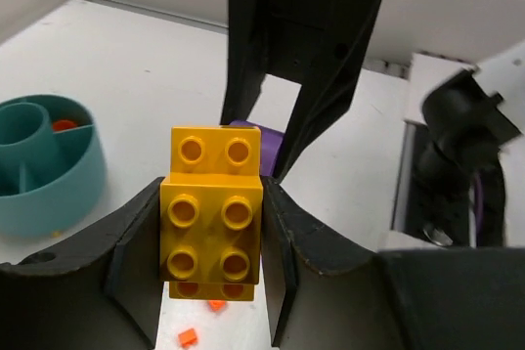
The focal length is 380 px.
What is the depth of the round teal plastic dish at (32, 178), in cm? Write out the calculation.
Real span: about 14.7 cm
Opposite edges: (5, 102), (49, 234)
Apparent span = sqrt((49 - 5)^2 + (234 - 102)^2) = 139 px
Distance = focal length * real span / apparent span = 380 * 14.7 / 139 = 40.2 cm
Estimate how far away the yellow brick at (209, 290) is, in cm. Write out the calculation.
Real span: about 2.9 cm
Opposite edges: (169, 289), (253, 293)
Apparent span = sqrt((253 - 169)^2 + (293 - 289)^2) = 84 px
Distance = focal length * real span / apparent span = 380 * 2.9 / 84 = 13.1 cm
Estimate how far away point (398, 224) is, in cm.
44.8
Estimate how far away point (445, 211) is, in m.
0.453
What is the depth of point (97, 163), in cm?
41.7
